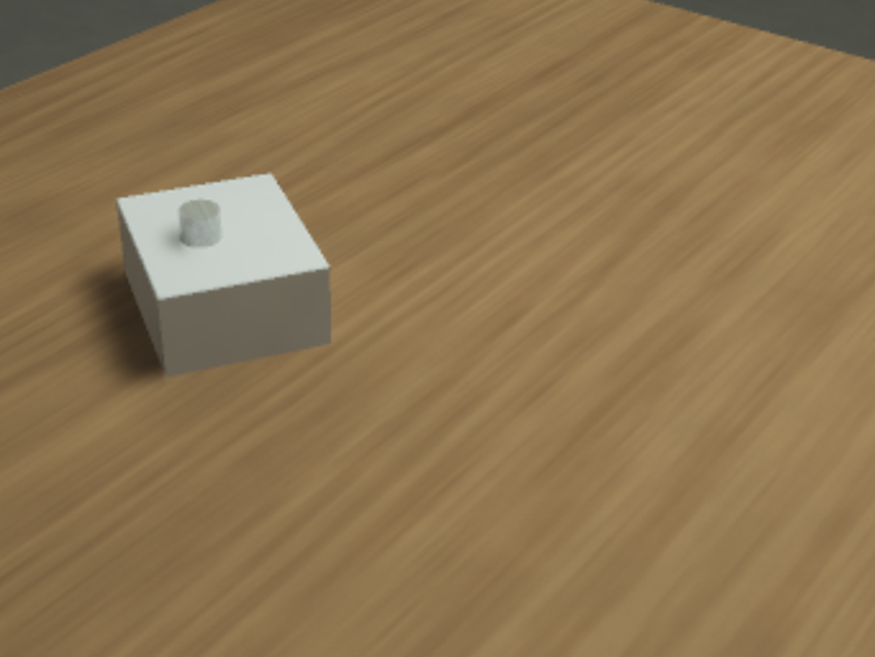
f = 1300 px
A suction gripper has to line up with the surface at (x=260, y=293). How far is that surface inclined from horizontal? 89°
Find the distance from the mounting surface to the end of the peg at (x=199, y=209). 0.4 inches
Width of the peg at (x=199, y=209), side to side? 0.5 inches
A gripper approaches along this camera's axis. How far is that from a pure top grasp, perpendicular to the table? 55°
